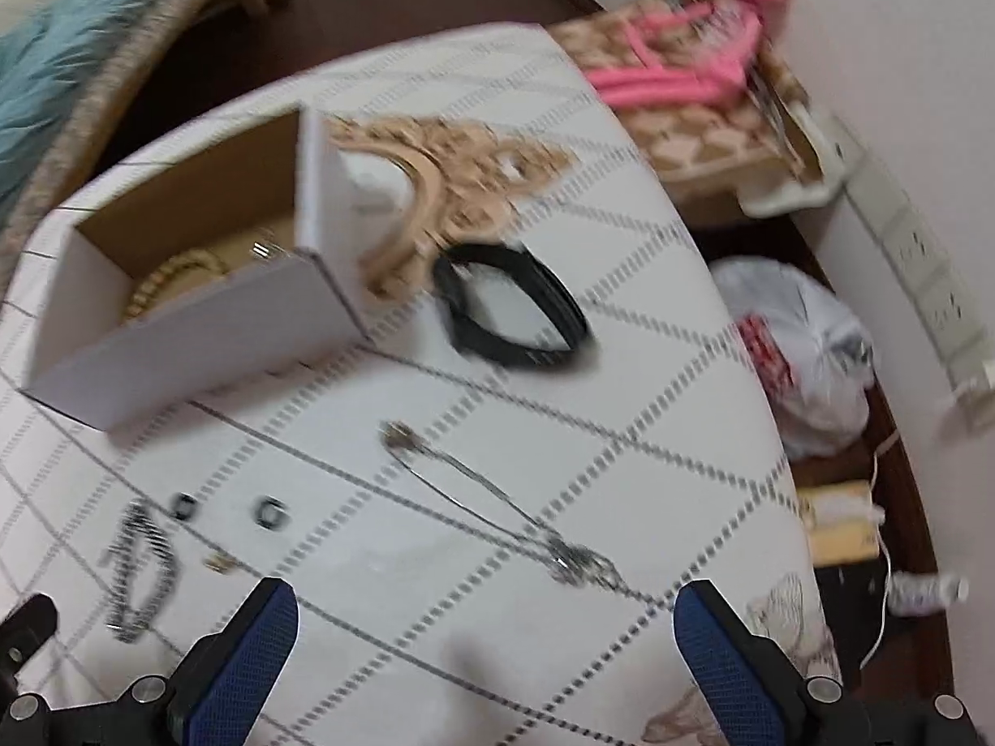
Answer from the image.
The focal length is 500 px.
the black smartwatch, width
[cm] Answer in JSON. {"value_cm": 5.8}
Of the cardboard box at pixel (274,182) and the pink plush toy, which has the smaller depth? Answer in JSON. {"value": "cardboard box"}
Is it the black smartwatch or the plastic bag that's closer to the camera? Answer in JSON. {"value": "black smartwatch"}
